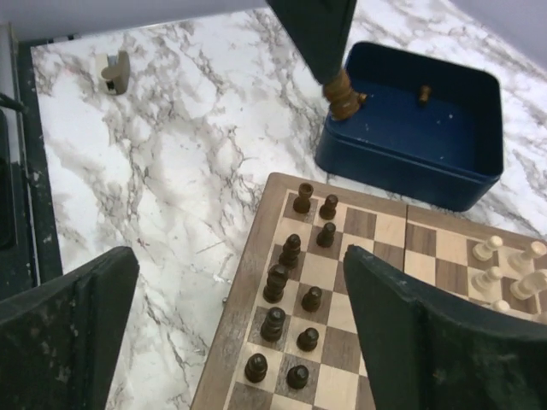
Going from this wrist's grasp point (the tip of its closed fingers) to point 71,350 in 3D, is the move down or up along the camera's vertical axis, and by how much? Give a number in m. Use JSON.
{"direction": "down", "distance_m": 0.019}

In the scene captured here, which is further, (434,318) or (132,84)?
(132,84)

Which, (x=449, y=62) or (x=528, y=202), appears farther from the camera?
(x=449, y=62)

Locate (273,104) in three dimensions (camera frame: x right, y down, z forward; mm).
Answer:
(-1, -131, 487)

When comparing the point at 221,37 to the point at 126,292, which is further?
the point at 221,37

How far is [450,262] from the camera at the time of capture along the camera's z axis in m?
0.352

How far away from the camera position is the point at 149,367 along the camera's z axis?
0.973ft

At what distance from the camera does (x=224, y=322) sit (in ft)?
0.985

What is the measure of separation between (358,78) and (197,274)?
1.174ft

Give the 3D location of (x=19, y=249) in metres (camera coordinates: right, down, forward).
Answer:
(-0.244, 0.043, 0.339)

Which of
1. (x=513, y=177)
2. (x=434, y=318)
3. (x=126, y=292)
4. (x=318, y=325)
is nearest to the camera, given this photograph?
(x=434, y=318)

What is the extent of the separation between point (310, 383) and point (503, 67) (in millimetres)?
564

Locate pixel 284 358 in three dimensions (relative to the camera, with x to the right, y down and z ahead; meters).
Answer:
(0.008, 0.120, 0.289)

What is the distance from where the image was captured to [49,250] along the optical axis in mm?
345

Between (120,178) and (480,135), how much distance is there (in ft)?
1.410

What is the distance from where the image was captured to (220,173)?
41.5cm

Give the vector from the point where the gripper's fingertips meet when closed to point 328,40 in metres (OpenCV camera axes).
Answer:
(0.041, -0.101, 0.036)

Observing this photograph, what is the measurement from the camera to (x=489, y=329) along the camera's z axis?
68 mm

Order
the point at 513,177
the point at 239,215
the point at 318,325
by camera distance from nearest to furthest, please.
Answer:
the point at 318,325 < the point at 239,215 < the point at 513,177

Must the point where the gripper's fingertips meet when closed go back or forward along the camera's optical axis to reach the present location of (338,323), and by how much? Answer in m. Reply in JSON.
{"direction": "forward", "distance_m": 0.160}

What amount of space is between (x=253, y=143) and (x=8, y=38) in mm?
403

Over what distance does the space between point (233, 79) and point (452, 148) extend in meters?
0.298

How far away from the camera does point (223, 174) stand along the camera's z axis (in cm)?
41.5

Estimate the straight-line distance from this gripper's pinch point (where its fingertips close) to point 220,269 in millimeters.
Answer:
210

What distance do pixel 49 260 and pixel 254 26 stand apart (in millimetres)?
454

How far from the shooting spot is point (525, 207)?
0.432m

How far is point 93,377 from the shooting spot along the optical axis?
0.107 m
